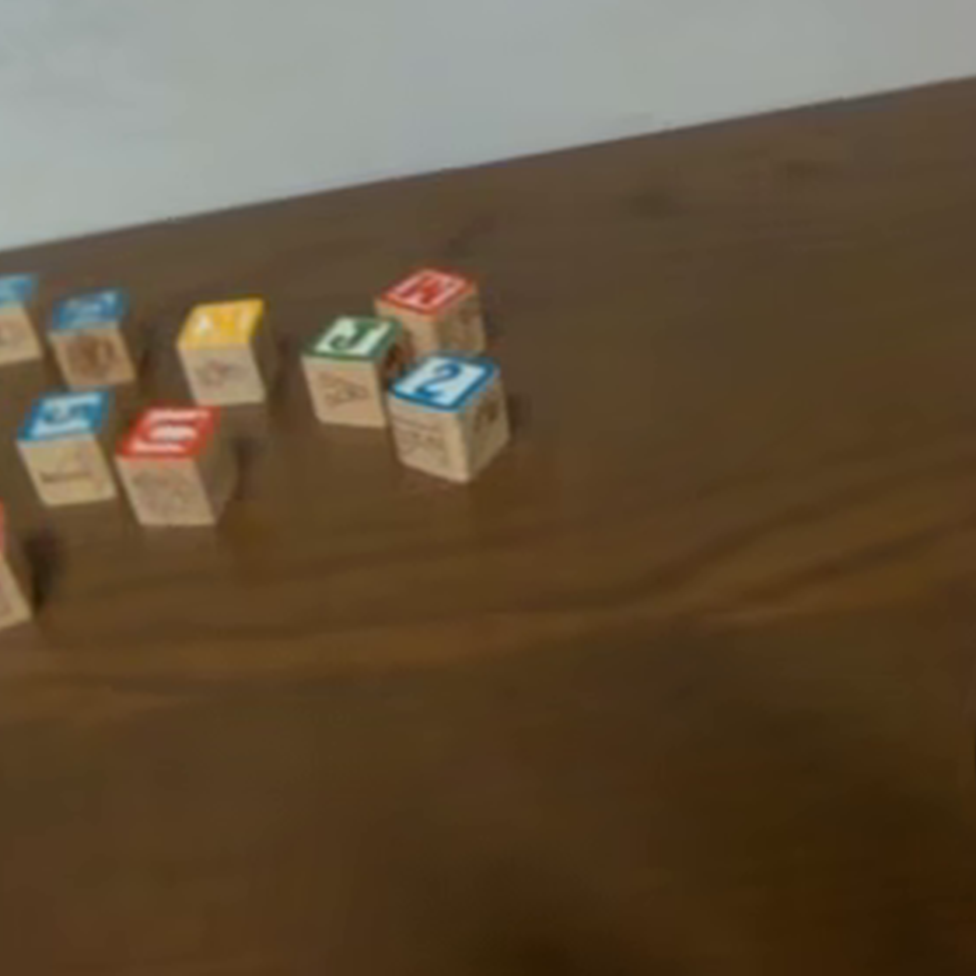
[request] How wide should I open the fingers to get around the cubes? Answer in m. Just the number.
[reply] 0.032
